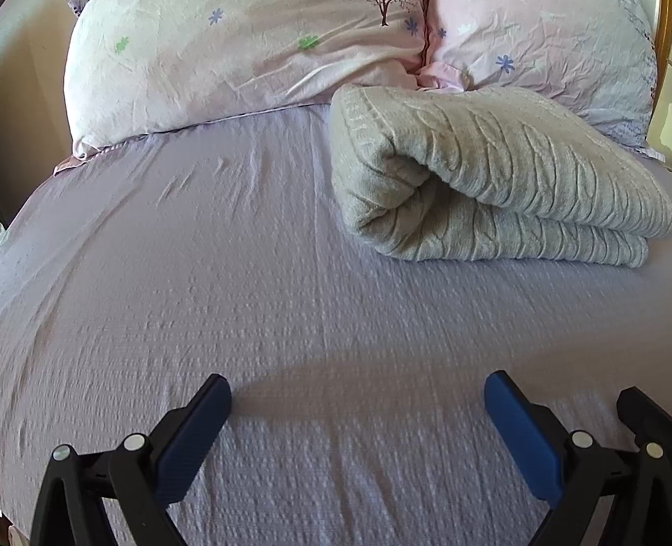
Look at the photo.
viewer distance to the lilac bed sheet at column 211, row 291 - 14.8 centimetres
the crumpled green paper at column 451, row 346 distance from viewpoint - Crumpled green paper not visible
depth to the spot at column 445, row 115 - 12.0 centimetres
